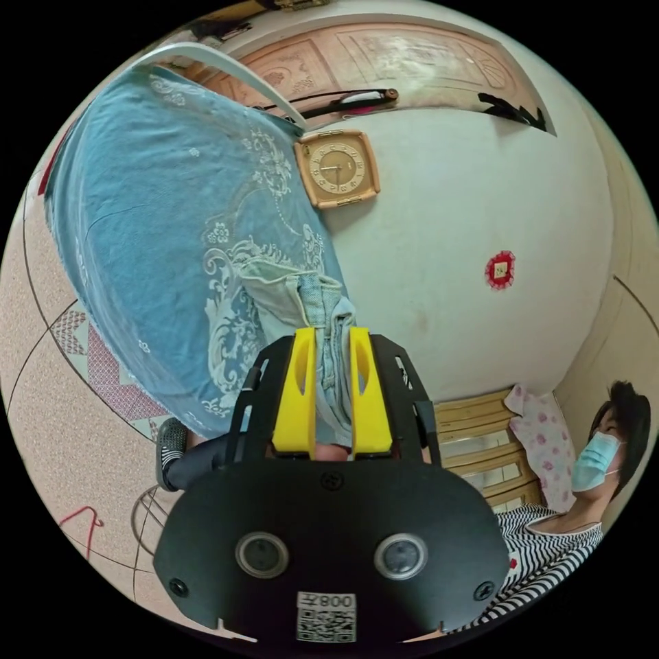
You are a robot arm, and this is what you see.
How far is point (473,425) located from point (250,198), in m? 3.18
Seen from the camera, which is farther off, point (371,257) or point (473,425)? point (473,425)
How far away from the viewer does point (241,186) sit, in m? 0.56
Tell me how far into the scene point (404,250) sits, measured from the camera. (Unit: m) 1.54
